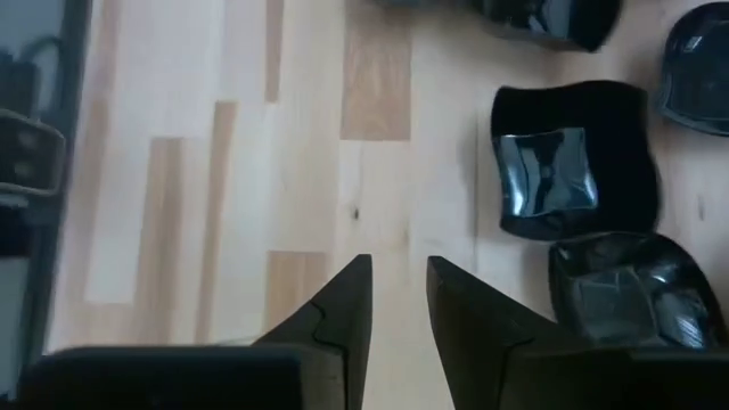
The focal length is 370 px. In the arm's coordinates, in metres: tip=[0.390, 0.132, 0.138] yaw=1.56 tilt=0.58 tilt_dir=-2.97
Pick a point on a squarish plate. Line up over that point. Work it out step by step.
Squarish plate: pixel (570, 160)
Spot straight below the gripper: (405, 278)
Gap right in the image: about 0.094 m
Gap up in the image: about 0.065 m
Image right, in the arm's axes = (cos(yaw), sin(yaw)) = (cos(1.56), sin(1.56)) = (0.011, 1.000)
Image up, in the arm's axes = (-sin(yaw), cos(yaw)) = (-1.000, 0.011)
Move = gap right * image right + gap up * image up = 0.094 * (0.011, 1.000) + 0.065 * (-1.000, 0.011) = (-0.064, 0.095) m
Goal = tip + move = (0.390, 0.132) + (-0.064, 0.095) = (0.326, 0.227) m
Distance to move = sqrt((-0.064)^2 + 0.095^2) = 0.115 m
Already lined up (within 0.02 m)? 0.115 >= 0.02, so no
